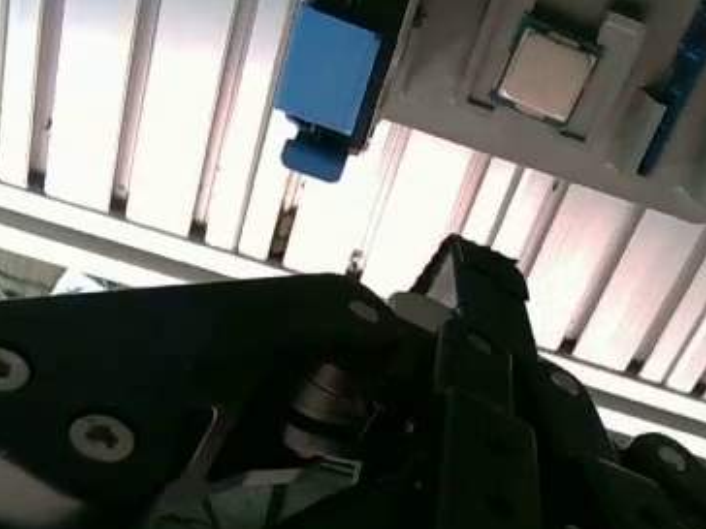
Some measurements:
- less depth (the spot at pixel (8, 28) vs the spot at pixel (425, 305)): The spot at pixel (425, 305).
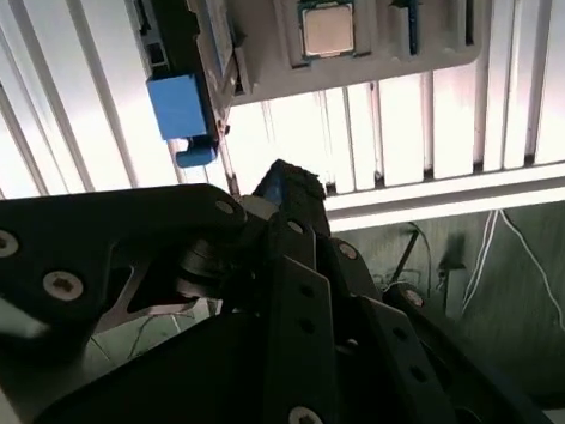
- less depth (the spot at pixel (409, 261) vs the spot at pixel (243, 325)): The spot at pixel (243, 325).
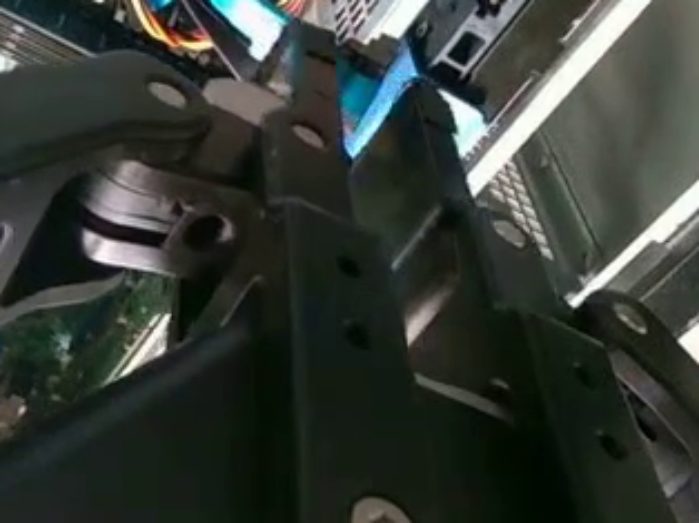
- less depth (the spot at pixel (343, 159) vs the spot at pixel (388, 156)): The spot at pixel (343, 159).
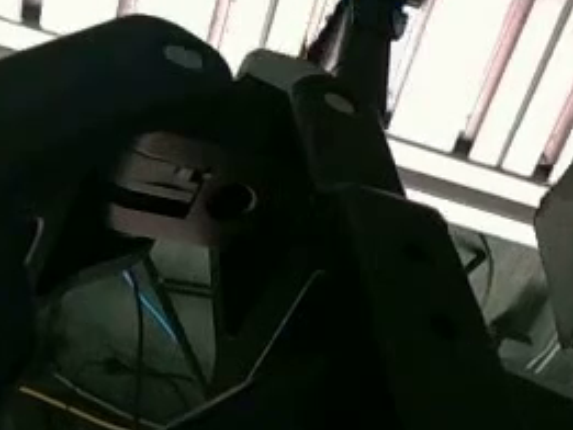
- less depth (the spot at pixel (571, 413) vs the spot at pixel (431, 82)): The spot at pixel (571, 413).
